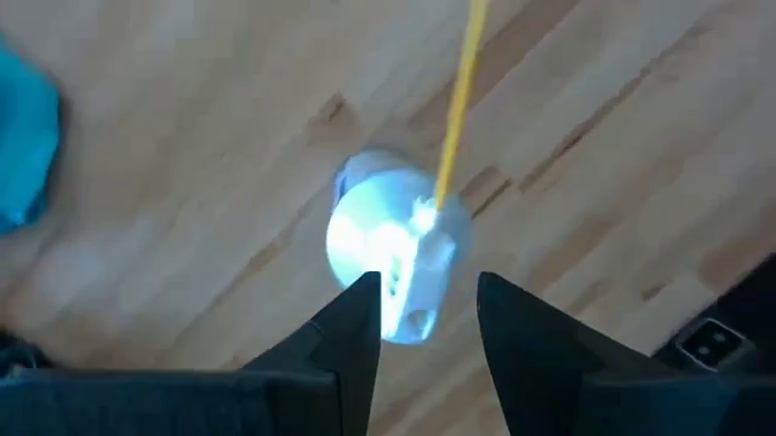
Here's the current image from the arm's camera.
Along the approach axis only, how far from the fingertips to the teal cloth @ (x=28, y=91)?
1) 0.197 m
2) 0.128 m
1
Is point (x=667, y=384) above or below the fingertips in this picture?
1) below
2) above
1
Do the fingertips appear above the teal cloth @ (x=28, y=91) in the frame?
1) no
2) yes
1
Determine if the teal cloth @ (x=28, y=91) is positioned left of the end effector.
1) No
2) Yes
2
